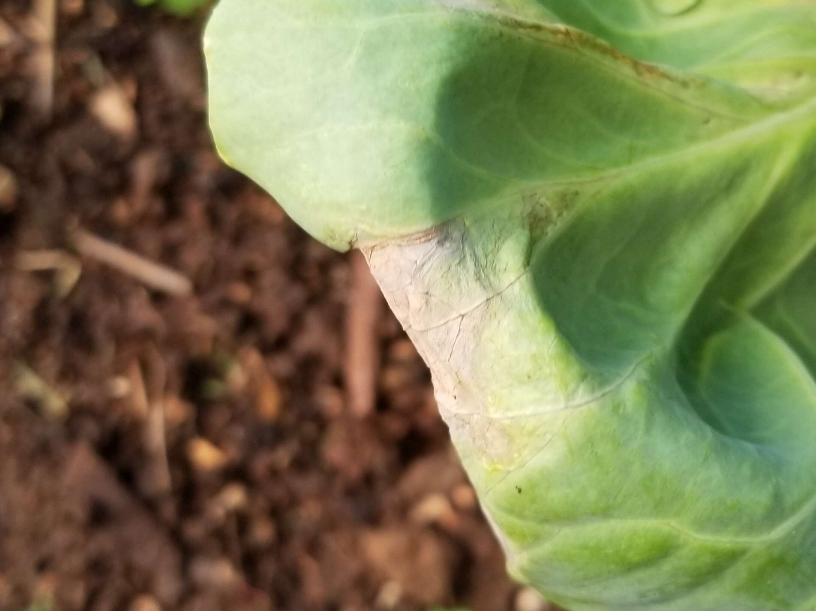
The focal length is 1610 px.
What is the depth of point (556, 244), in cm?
19.3
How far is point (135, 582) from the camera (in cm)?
27.3
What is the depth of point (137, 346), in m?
0.281
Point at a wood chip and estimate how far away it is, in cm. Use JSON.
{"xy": [131, 264], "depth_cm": 28.3}
